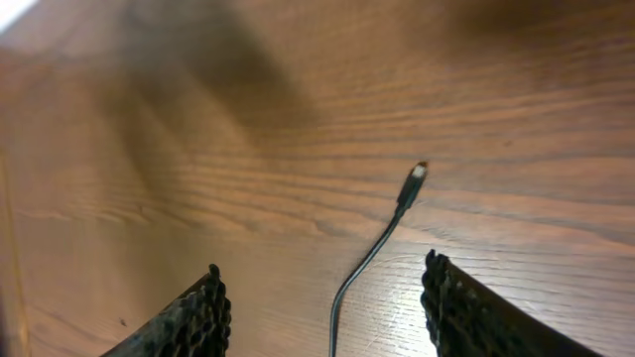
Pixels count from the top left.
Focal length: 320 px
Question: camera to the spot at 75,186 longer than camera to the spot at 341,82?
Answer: yes

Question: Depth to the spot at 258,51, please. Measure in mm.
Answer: 278 millimetres

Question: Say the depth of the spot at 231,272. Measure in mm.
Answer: 325 millimetres

